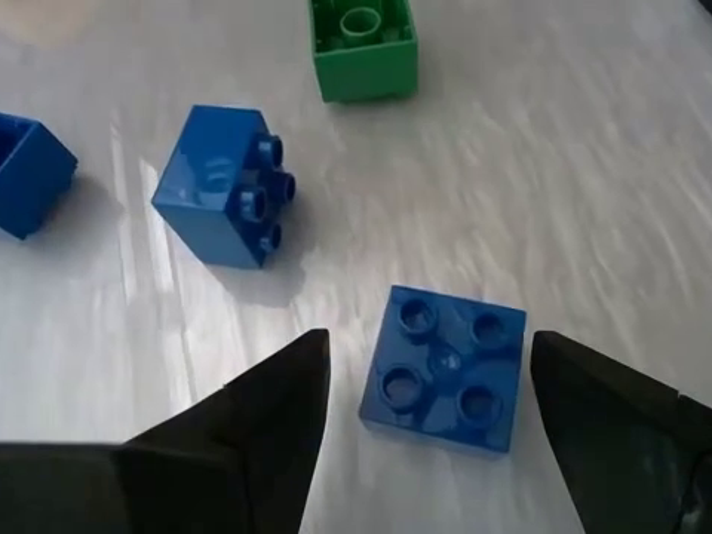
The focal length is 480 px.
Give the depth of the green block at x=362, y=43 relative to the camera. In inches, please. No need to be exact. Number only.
6
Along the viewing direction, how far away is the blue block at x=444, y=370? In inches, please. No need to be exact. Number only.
4
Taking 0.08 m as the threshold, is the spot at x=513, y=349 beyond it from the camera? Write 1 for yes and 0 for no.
1
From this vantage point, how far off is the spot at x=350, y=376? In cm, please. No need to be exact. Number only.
13
